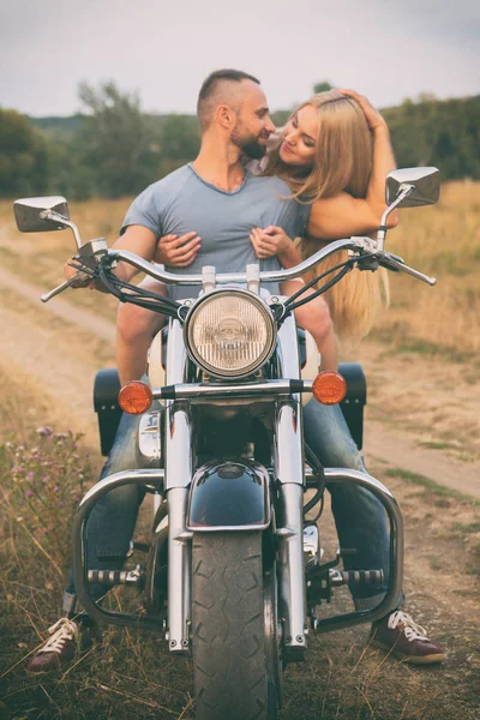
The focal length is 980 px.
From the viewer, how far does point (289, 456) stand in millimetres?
2646

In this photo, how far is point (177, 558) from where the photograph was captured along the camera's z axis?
8.34 feet

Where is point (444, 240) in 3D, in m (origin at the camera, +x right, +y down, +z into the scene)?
(3.03, -1.77, 14.54)

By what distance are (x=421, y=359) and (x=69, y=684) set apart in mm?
5625

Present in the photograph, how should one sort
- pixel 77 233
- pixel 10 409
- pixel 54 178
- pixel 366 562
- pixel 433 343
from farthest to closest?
pixel 54 178 → pixel 433 343 → pixel 10 409 → pixel 366 562 → pixel 77 233

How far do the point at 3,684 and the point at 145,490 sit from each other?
80 centimetres

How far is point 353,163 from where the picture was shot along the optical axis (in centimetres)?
391

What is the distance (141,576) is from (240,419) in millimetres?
610

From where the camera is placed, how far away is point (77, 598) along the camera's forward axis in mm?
3199

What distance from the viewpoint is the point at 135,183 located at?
43969mm

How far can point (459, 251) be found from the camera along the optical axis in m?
13.4

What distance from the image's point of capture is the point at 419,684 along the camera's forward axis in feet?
10.6

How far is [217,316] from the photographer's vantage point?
2568mm

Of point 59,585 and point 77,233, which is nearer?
point 77,233

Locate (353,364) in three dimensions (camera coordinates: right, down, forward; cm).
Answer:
(45, 2, 390)

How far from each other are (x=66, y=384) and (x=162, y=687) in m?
5.02

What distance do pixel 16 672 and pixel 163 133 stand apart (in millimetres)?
46575

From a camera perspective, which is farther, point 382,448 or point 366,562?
point 382,448

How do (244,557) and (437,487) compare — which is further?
(437,487)

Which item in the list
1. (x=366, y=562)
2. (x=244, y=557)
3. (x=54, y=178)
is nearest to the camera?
(x=244, y=557)

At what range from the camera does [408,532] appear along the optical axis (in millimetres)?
4688

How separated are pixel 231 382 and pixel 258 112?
1637 millimetres

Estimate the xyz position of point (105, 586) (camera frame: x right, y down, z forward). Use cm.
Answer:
(-46, 77, 336)
